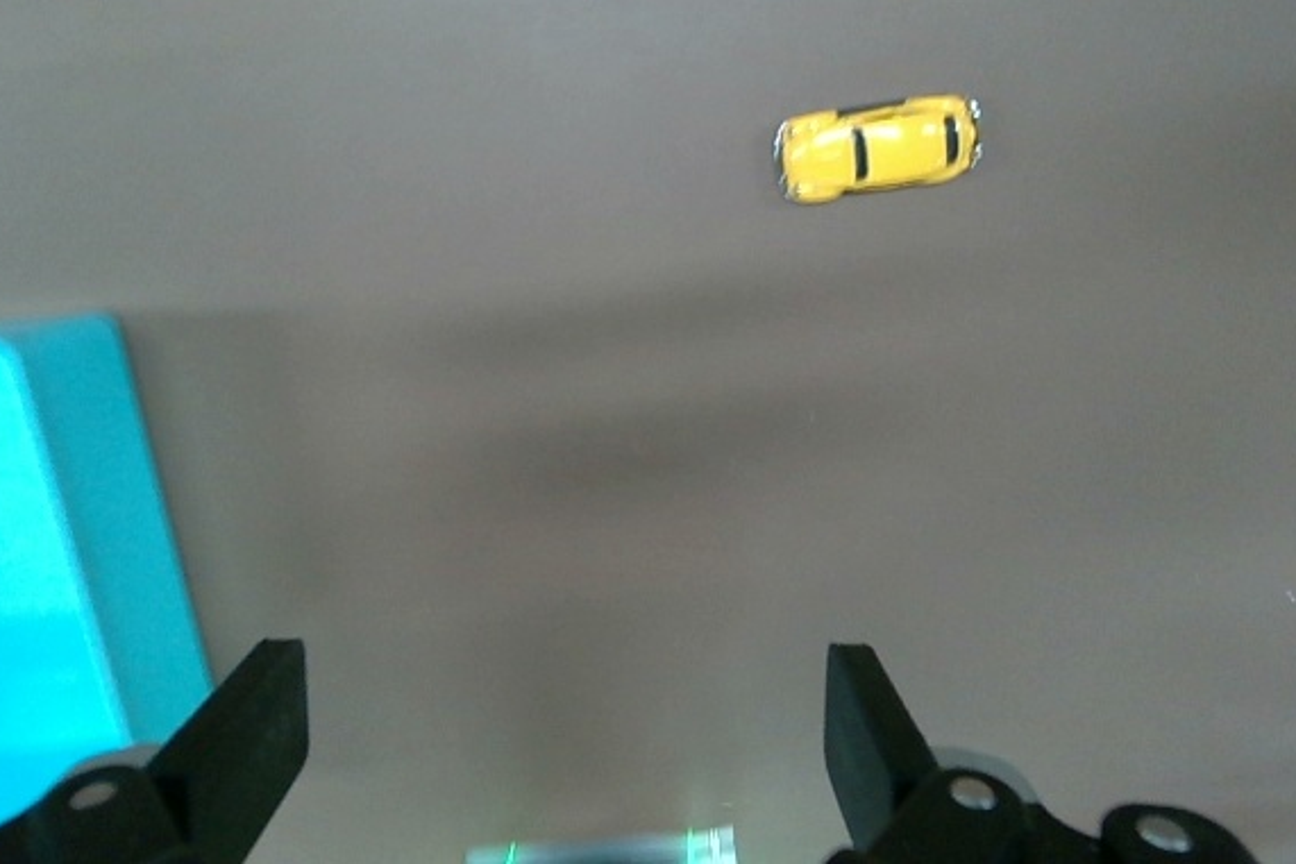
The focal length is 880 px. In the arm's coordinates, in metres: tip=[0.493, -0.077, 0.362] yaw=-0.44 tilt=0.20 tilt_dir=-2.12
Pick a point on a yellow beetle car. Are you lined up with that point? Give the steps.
Yellow beetle car: pixel (920, 139)
Where the gripper would land: (622, 259)
Error right in the image ~ 0.162 m
Error up in the image ~ 0.067 m
Image right, in the arm's axes = (cos(yaw), sin(yaw)) = (cos(-0.44), sin(-0.44)) = (0.905, -0.426)
Image up, in the arm's axes = (-sin(yaw), cos(yaw)) = (0.426, 0.905)
Move = error right * image right + error up * image up = 0.162 * (0.905, -0.426) + 0.067 * (0.426, 0.905) = (0.175, -0.008) m
Target = tip + move = (0.493, -0.077) + (0.175, -0.008) = (0.668, -0.085) m
Distance to move = sqrt(0.175**2 + (-0.008)**2) = 0.175 m
Lined up (within 0.02 m)? 0.175 >= 0.02, so no
